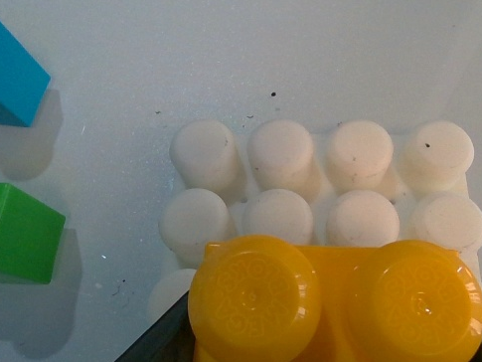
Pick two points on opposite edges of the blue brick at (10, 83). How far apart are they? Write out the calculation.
True size ~ 4.2 cm
Opposite edges: (10, 32), (10, 125)
Apparent size = 125 - 32 = 93 px
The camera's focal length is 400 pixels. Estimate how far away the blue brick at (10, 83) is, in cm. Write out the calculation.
Depth = focal length * true size / apparent size = 400 * 4.2 / 93 = 18.1 cm
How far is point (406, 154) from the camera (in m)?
0.15
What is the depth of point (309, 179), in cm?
15.9
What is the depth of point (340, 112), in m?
0.19
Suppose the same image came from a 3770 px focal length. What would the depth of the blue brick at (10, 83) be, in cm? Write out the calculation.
Depth = focal length * true size / apparent size = 3770 * 4.2 / 93 = 170.3 cm
